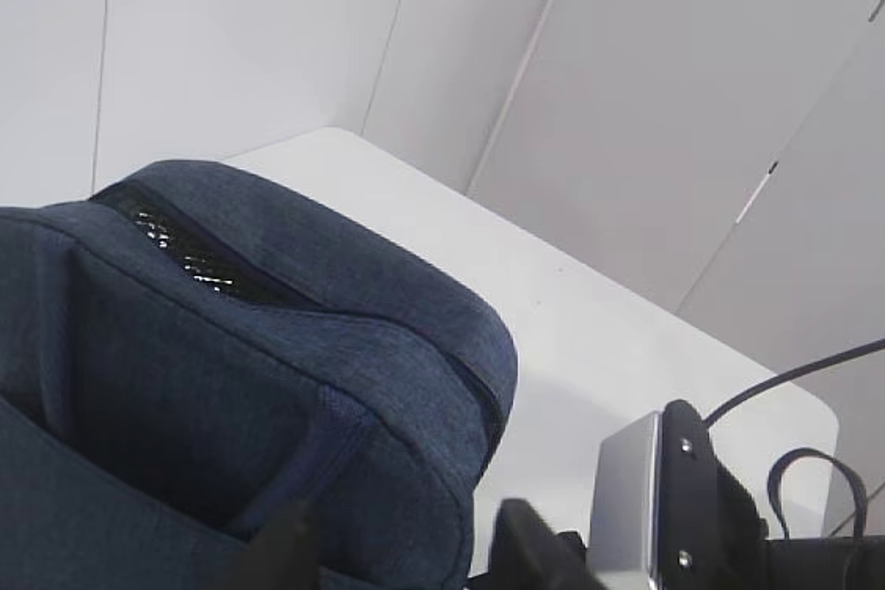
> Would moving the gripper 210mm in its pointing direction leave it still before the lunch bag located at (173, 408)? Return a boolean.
false
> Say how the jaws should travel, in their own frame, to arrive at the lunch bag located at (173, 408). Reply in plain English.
Move 80mm left, 44mm down and 145mm forward.
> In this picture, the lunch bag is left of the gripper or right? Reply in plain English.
I'd say left.
